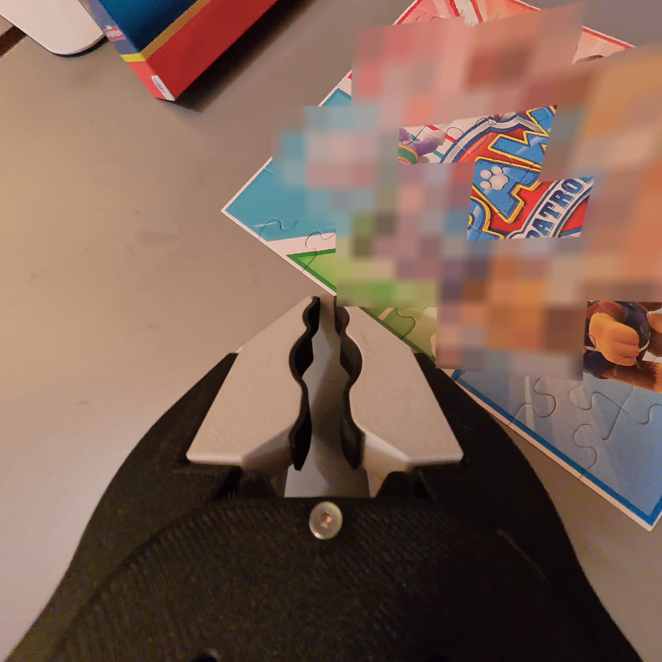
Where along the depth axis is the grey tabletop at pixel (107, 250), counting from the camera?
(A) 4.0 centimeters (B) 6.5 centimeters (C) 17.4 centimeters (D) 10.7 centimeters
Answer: C
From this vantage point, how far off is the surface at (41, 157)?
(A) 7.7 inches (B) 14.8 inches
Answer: A
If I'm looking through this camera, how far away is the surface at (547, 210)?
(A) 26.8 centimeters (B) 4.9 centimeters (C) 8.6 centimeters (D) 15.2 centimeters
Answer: D
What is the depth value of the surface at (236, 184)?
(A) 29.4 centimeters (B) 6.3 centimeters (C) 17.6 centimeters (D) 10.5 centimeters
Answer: C
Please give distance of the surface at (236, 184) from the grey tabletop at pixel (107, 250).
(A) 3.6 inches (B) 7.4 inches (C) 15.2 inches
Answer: A
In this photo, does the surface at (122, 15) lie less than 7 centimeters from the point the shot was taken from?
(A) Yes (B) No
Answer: B
